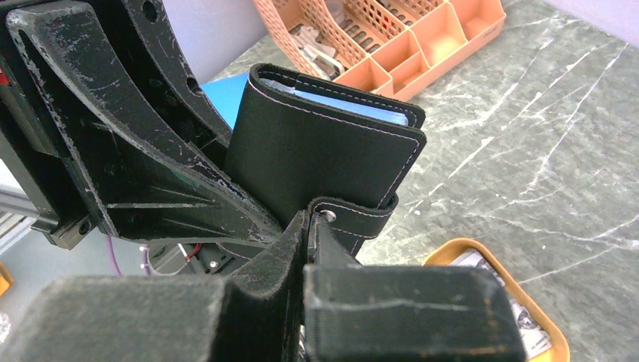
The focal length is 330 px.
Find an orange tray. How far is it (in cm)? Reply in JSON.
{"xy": [442, 256], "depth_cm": 45.8}
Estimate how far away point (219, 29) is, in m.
0.670
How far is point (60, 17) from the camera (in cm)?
9.7
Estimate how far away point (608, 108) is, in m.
0.503
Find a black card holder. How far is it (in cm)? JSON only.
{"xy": [320, 158], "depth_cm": 13.1}
